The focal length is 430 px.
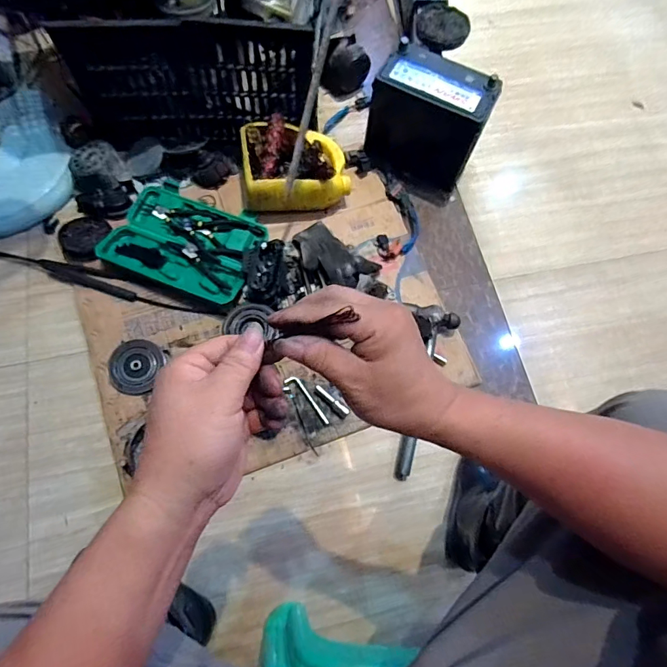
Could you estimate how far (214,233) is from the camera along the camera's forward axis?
912 mm

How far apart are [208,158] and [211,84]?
13.8 cm

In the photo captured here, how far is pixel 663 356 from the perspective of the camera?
36.55 inches

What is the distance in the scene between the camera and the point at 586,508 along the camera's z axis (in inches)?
10.86

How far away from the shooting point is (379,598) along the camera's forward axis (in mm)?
706

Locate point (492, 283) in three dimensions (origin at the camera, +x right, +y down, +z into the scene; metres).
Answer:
(0.346, -0.108, 0.943)

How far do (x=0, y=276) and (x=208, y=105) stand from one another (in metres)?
0.560

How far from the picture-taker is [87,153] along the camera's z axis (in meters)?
0.932

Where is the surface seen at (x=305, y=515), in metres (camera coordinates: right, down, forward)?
(-0.050, 0.329, 0.758)

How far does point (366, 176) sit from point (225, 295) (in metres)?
0.436

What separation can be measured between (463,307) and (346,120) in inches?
22.12

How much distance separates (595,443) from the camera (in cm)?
27.8

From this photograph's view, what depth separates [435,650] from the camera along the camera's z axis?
14.80 inches

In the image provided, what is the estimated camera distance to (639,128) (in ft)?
3.552

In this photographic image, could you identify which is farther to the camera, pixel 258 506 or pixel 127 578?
pixel 258 506

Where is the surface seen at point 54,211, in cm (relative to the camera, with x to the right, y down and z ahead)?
(-61.1, -26.5, 94.6)

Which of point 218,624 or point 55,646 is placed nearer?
point 55,646

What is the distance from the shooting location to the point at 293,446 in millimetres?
782

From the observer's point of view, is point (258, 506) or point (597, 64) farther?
point (597, 64)

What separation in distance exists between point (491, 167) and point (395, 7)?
0.640 m

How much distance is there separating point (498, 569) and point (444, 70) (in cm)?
88.4

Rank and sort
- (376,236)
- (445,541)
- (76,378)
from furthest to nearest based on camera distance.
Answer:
1. (376,236)
2. (76,378)
3. (445,541)

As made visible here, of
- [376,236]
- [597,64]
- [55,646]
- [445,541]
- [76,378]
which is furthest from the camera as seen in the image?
[597,64]
